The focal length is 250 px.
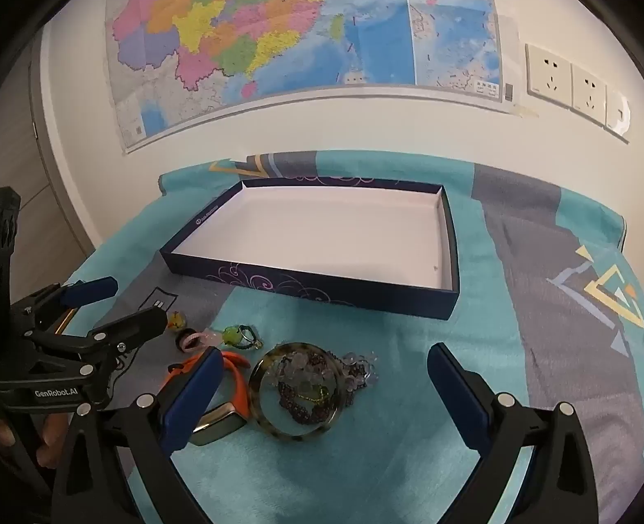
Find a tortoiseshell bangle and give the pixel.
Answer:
(257,376)

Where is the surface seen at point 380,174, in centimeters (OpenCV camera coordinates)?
(9.1, -13.8, 37.0)

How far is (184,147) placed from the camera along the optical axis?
476 mm

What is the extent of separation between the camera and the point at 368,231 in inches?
10.54

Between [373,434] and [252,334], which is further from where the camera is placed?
[252,334]

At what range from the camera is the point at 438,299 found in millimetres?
158

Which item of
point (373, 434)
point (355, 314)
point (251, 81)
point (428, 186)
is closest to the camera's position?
point (373, 434)

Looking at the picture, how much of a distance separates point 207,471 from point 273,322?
0.408 ft

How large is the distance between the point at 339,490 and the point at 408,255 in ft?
0.667

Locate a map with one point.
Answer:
[282, 48]

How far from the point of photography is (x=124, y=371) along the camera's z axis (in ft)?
0.520

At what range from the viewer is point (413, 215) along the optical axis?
284 mm

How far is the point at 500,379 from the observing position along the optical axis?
4.88 inches

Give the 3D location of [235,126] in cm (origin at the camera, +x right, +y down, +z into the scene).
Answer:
(-16.6, -26.3, 41.4)

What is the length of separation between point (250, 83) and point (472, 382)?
49.0 centimetres

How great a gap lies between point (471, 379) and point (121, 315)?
1.036 ft

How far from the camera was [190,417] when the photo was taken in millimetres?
66

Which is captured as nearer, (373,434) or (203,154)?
(373,434)

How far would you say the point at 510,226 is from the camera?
246 mm
